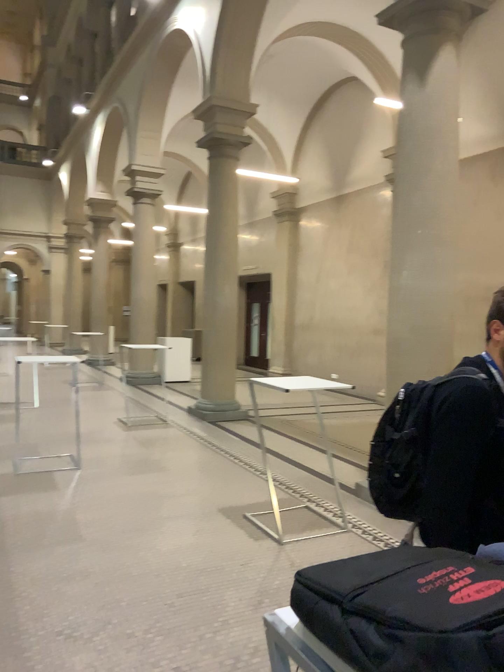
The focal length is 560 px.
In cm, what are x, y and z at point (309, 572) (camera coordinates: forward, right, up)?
(93, 10, -41)

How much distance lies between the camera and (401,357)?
15.2ft

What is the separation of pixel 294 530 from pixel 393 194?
279 cm

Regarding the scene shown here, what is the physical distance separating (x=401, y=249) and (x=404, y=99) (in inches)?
49.0

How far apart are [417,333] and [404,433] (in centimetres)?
299

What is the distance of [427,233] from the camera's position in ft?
14.9

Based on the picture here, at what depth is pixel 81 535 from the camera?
3.90m

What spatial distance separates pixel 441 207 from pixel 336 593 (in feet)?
13.8

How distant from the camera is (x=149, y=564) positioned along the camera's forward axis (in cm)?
351

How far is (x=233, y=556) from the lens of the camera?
366cm

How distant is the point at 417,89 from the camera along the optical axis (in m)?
4.57

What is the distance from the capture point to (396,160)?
4633mm

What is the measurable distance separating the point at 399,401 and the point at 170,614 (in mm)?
1945

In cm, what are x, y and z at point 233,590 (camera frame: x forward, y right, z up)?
(322, -10, -151)

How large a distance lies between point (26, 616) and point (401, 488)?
87.8 inches

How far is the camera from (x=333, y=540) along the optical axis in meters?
3.93

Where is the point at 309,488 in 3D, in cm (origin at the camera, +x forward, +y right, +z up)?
(474, 50, -135)

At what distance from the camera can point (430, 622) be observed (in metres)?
0.69
